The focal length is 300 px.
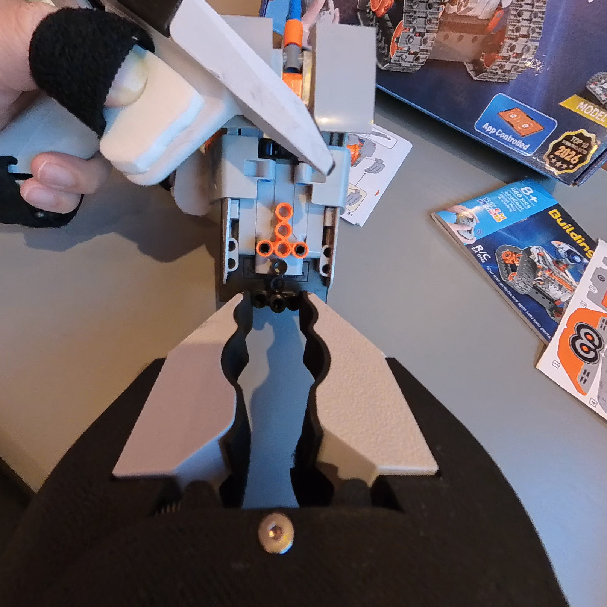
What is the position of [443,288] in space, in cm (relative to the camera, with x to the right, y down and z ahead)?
(9.6, -0.9, 22.2)

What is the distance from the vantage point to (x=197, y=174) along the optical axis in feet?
0.560

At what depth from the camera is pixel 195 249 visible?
19.3cm

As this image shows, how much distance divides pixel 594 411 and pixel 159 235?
11.54 inches

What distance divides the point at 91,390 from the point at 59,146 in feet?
0.374

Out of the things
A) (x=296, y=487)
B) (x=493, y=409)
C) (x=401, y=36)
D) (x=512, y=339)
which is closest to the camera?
(x=296, y=487)

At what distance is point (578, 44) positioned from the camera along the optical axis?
24.1 cm

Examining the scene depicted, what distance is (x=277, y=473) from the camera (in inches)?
5.56

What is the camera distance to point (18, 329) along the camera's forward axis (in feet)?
0.477

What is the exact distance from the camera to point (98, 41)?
93 millimetres

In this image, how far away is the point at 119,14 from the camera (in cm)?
10.4

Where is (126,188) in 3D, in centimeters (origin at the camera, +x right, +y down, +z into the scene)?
(-12.3, -7.7, 20.4)

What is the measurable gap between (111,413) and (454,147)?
35.3 cm

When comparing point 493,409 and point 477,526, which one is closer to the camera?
point 477,526

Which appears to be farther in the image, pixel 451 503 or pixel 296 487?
pixel 296 487

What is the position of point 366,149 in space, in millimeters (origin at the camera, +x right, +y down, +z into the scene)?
(52, -132, 279)

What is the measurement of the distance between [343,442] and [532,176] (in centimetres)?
35.5

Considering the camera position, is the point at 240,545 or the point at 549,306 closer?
the point at 240,545

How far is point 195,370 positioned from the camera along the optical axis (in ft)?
0.282

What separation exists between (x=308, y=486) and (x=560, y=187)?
13.98 inches

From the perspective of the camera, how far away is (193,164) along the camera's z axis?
169mm

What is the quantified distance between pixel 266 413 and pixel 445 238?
0.192 meters

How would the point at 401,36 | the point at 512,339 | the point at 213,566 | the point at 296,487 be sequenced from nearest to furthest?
the point at 213,566
the point at 296,487
the point at 512,339
the point at 401,36
